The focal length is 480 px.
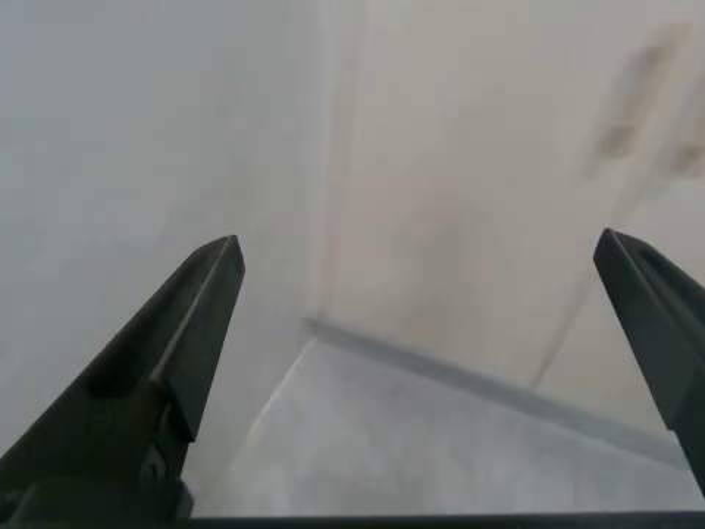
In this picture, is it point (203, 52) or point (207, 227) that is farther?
point (207, 227)

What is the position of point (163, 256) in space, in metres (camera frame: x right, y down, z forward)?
(-0.187, -0.008, 0.483)

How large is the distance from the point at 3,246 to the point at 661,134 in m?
0.646

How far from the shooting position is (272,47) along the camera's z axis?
541mm

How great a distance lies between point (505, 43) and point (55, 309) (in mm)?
534

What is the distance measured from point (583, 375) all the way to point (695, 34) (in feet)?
1.710

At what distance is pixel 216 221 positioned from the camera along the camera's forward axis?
0.547 metres

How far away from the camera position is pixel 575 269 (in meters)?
0.663

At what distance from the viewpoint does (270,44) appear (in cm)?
53.6

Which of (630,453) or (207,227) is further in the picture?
(630,453)

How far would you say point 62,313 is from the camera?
39.4 centimetres

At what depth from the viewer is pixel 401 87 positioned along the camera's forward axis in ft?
2.040

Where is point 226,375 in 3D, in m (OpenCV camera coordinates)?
(-0.181, 0.160, 0.694)

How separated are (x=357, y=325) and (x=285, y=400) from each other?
19.2cm

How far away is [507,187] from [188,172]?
0.408 m

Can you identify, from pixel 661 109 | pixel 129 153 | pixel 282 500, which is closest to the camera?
pixel 129 153

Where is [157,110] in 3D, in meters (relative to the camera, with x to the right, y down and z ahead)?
(-0.166, -0.132, 0.415)

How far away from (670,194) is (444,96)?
31.1cm

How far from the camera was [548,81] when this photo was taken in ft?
1.785

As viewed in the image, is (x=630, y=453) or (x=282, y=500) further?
(x=630, y=453)

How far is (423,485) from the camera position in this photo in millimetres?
783

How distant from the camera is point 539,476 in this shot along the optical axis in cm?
80.8

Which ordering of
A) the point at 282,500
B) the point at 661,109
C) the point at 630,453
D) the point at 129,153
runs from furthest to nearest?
the point at 630,453 → the point at 282,500 → the point at 661,109 → the point at 129,153
